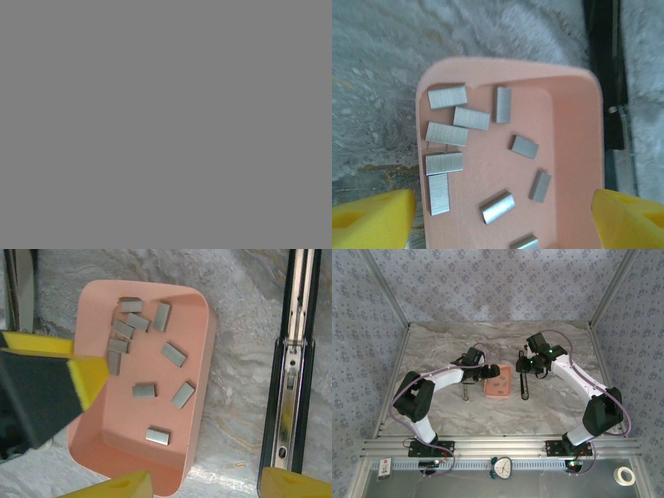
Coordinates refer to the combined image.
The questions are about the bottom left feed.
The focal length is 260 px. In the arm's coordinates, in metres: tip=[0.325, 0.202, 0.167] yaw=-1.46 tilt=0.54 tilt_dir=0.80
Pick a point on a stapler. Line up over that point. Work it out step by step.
Stapler: at (295, 357)
Where the gripper would land: (263, 419)
Gap right in the picture ≈ 0.027 m
Gap up in the picture ≈ 0.050 m
Picture right, in the arm's axes = (cos(yaw), sin(yaw)) = (cos(-1.46), sin(-1.46)) = (0.111, -0.994)
Picture up, in the arm's axes = (-sin(yaw), cos(yaw)) = (0.994, 0.111)
Move = gap right * picture right + gap up * picture up = 0.027 * (0.111, -0.994) + 0.050 * (0.994, 0.111) = (0.053, -0.021) m
Goal = tip + move = (0.325, 0.202) + (0.053, -0.021) = (0.378, 0.181) m
Length of the move = sqrt(0.053^2 + (-0.021)^2) = 0.057 m
Lined up already (within 0.02 m)? 0.057 >= 0.02, so no
